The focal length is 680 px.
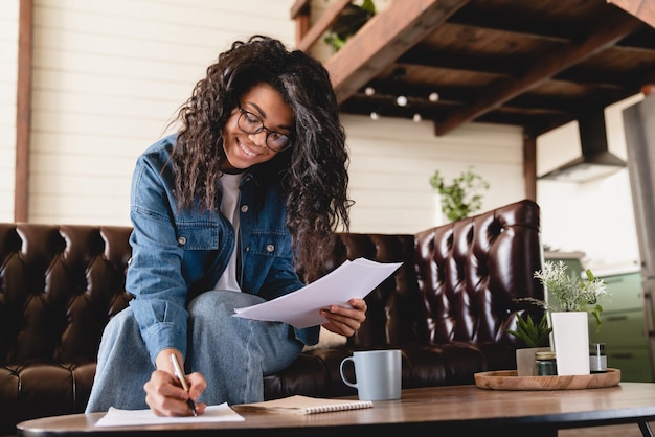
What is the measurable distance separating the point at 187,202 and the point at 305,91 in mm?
371

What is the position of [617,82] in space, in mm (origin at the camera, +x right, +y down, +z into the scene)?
(2068, -973, 4867)

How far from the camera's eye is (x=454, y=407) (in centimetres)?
105

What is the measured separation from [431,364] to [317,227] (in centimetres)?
81

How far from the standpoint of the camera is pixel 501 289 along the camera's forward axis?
2477 millimetres

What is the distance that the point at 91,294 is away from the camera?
255 centimetres

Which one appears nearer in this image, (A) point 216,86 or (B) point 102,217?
(A) point 216,86

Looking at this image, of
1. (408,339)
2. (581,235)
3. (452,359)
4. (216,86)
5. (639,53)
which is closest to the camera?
(216,86)

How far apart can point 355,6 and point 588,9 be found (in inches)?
66.3

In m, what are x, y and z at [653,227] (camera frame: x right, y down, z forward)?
(1.81, 0.05, 3.80)

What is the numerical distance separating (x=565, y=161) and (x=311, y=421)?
5314mm

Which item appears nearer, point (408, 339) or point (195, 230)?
point (195, 230)

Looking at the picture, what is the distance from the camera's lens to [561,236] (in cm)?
581

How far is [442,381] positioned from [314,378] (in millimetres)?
465

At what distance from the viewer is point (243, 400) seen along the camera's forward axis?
1.34 m

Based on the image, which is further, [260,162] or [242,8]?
[242,8]

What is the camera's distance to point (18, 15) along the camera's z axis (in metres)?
4.41

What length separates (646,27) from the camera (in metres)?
3.90

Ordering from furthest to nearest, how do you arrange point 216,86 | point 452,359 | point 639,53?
1. point 639,53
2. point 452,359
3. point 216,86

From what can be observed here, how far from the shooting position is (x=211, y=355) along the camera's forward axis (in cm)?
135

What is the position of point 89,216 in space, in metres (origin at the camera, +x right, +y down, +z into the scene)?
(-1.56, -0.01, 4.47)

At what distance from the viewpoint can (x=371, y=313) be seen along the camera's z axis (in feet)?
9.52

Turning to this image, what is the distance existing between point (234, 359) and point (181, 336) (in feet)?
0.39
